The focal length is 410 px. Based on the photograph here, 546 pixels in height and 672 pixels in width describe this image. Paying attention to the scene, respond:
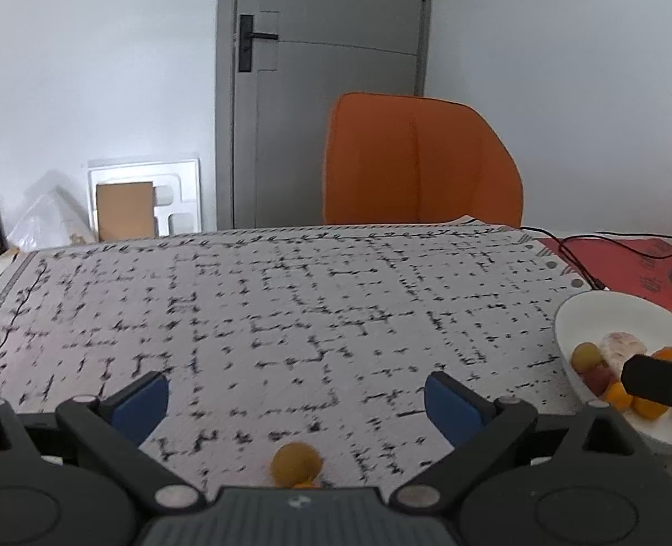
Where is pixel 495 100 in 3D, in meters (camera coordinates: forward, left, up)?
(1.252, -0.556, 0.584)

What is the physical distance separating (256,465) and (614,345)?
0.296 m

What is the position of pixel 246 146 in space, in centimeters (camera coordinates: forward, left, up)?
(157.5, 35.2, 50.9)

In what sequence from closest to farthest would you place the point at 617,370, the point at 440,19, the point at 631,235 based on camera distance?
the point at 617,370
the point at 631,235
the point at 440,19

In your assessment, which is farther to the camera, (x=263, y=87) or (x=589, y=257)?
(x=263, y=87)

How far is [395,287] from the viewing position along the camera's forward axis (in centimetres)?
39.6

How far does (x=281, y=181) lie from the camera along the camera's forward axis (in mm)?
1684

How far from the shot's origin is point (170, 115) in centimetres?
142.5

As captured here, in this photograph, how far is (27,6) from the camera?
997 mm

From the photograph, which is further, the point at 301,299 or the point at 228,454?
the point at 301,299

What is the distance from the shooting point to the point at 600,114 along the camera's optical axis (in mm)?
850

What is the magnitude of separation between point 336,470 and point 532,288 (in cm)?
31.7

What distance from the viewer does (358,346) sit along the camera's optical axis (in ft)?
1.017

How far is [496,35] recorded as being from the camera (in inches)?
46.02

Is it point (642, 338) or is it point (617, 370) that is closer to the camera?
point (617, 370)

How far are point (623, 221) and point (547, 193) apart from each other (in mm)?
291

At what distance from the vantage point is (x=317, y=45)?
4.797 feet

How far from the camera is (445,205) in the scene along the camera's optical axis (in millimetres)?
844

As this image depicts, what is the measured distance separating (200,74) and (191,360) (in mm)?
1442

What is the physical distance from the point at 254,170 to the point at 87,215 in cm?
72.8

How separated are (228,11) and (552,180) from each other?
1.268m

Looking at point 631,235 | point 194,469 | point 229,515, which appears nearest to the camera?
point 229,515

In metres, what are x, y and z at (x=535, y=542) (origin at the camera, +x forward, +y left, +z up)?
(0.046, -0.030, -0.039)
